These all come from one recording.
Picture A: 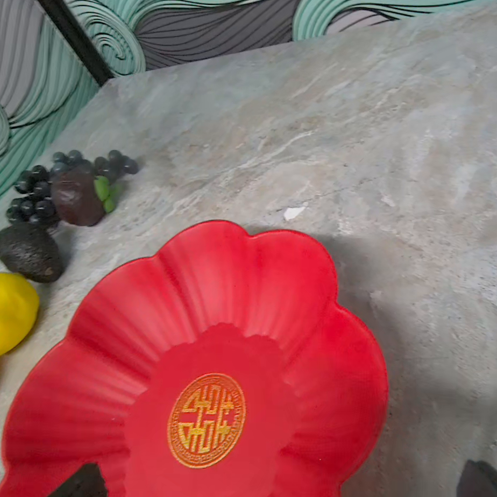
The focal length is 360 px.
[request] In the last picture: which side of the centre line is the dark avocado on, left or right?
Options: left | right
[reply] left
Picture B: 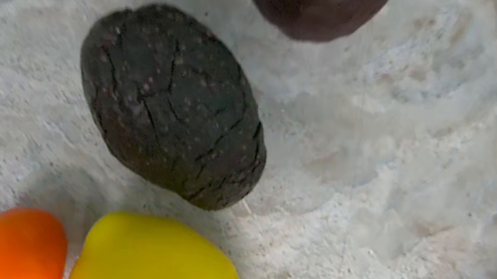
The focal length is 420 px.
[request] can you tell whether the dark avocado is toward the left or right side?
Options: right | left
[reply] left
